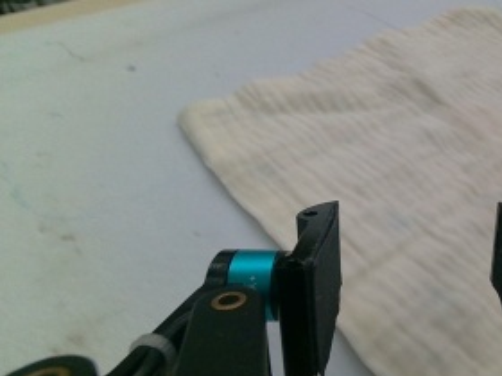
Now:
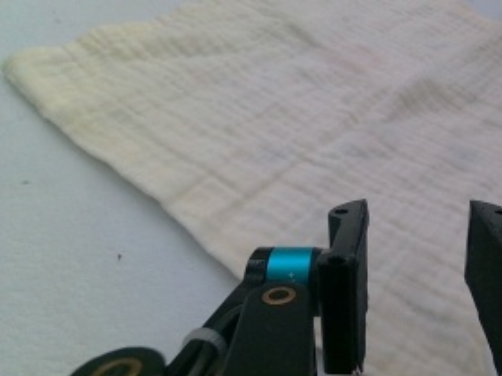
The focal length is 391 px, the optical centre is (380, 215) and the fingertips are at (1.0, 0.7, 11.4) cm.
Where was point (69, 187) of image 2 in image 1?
[227, 240]
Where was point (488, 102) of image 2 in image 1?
out of view
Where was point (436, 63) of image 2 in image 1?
out of view
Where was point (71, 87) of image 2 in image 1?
[228, 139]
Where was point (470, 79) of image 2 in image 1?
out of view
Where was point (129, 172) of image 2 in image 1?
[274, 231]
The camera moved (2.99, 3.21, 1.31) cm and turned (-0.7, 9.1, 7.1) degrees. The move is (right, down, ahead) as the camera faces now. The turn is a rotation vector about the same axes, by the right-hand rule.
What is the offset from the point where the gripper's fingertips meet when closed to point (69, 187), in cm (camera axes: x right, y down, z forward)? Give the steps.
Same point in image 1: (227, 240)
Lens distortion: small
Without the rotation = (227, 240) rotated by (0.7, -9.1, -7.1) degrees = (155, 261)
Parallax in x = 155 − 69 = 86 px
Pixels from centre = 155 − 380 = -225 px
Depth = (focal length × move right − pixels from centre × move ahead) ÷ parallax = (391 × 2.99 − (-225) × 1.31) ÷ 86 = (1169.09 − (-294.75)) ÷ 86 = 1463.84 ÷ 86 = 17.0 cm
Right of the camera ≈ -13.7 cm
Down from the camera ≈ -1.2 cm
From the fingertips = (right, down, depth) − fingertips = (-13.7, -1.2, 17.0) − (1.0, 0.7, 11.4) = (-14.7, -1.9, 5.6) cm
Would the fingertips close on that exact spot? no
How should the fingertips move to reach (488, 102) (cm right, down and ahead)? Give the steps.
Same point in image 1: out of view, so can't triangulate
Estimated depth ≈ 24.5 cm
Right of the camera = (x − centre x) × depth ÷ focal length = (488 − 380) × 24.5 ÷ 391 = 6.8 cm
Down from the camera = (y − centre y) × depth ÷ focal length = (102 − 215) × 24.5 ÷ 391 = -7.1 cm
From the fingertips = (right, down, depth) − fingertips = (6.8, -7.1, 24.5) − (1.0, 0.7, 11.4) = (5.8, -7.8, 13.1) cm
Would the fingertips close on that exact spot? no
